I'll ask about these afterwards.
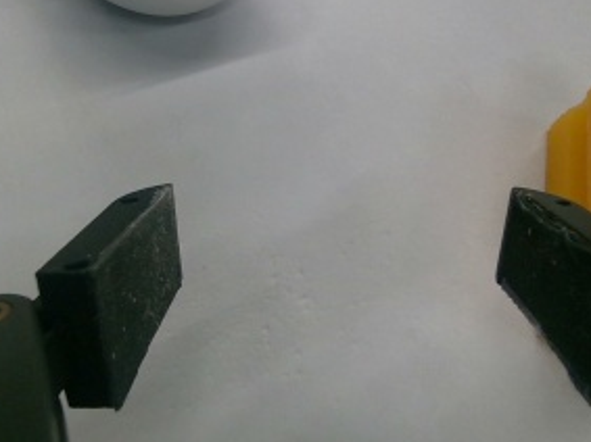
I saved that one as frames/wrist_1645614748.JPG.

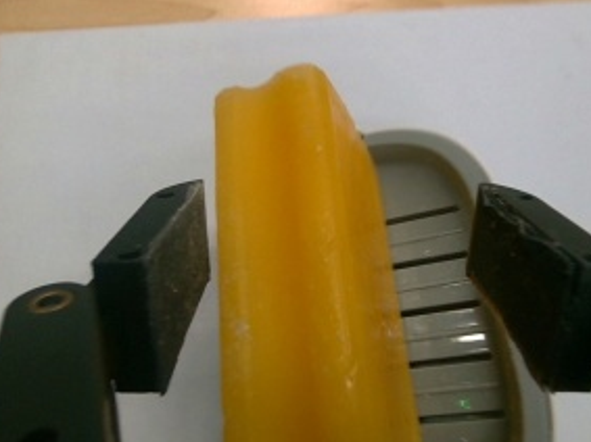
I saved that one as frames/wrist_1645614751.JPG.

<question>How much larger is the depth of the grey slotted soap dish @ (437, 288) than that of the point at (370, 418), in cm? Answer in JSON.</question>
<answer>{"result_cm": 6.9}</answer>
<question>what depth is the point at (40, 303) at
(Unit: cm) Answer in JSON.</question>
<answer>{"result_cm": 7.4}</answer>
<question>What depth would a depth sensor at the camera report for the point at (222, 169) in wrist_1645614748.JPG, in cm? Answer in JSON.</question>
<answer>{"result_cm": 17.0}</answer>
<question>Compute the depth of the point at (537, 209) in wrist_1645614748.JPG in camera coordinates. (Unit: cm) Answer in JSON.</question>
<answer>{"result_cm": 9.1}</answer>
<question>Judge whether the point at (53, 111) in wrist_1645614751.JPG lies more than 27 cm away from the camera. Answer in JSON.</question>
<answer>{"result": false}</answer>
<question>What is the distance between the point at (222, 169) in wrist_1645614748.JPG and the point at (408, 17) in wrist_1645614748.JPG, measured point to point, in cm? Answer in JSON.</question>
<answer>{"result_cm": 13.0}</answer>
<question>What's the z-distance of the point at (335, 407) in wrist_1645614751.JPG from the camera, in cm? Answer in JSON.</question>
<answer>{"result_cm": 8.2}</answer>
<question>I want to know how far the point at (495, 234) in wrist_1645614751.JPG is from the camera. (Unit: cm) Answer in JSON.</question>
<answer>{"result_cm": 9.5}</answer>
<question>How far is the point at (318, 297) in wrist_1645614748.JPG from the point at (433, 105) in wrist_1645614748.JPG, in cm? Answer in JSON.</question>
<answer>{"result_cm": 10.7}</answer>
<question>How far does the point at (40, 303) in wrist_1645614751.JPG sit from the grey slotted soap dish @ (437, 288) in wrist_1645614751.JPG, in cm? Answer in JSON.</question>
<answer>{"result_cm": 11.9}</answer>
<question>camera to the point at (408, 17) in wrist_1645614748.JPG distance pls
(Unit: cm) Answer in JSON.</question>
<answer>{"result_cm": 22.5}</answer>
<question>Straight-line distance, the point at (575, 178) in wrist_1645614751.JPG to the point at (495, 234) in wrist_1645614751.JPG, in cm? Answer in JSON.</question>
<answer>{"result_cm": 15.6}</answer>
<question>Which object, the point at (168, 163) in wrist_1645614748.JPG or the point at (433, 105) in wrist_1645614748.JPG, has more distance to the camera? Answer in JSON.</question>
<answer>{"result": "point at (433, 105) in wrist_1645614748.JPG"}</answer>
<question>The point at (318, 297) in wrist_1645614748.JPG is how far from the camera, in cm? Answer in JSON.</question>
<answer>{"result_cm": 15.4}</answer>
